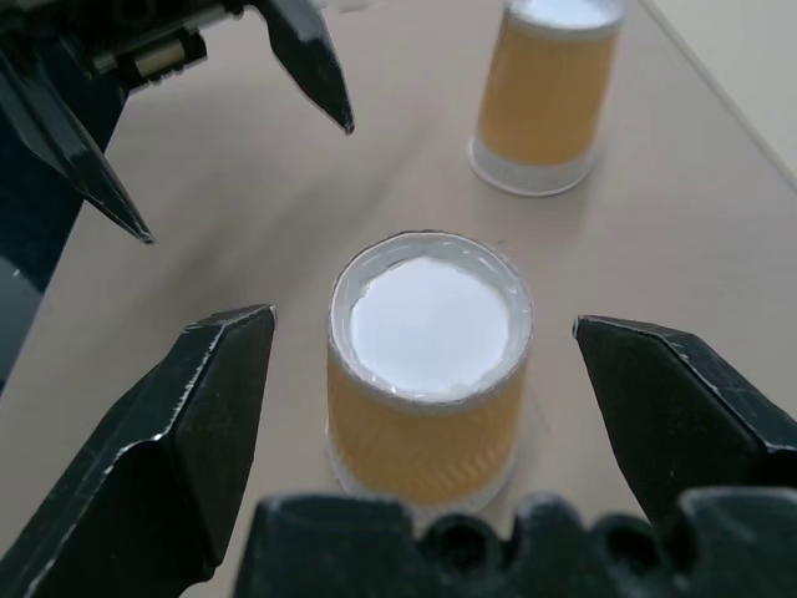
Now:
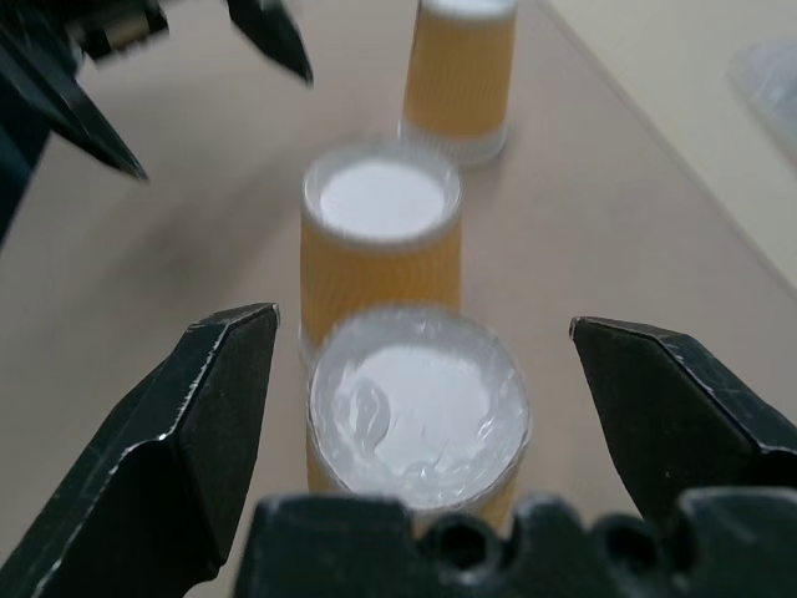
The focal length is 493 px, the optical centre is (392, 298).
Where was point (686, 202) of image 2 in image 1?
out of view
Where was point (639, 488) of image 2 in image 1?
on the gripper
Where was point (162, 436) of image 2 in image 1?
on the gripper
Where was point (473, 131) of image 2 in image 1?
[556, 158]
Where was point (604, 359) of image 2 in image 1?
on the gripper
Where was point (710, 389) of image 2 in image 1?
on the gripper
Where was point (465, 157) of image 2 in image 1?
[543, 186]
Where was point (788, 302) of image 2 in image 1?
out of view
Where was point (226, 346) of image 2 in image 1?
on the gripper
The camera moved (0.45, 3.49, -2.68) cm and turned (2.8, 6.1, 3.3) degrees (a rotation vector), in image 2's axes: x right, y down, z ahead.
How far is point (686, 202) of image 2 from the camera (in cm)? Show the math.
Match in image 1: out of view, so can't triangulate
Estimated depth ≈ 31.4 cm
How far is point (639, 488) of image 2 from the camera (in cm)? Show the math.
Match in image 1: it moves with the camera, so can't triangulate
Estimated depth ≈ 7.9 cm
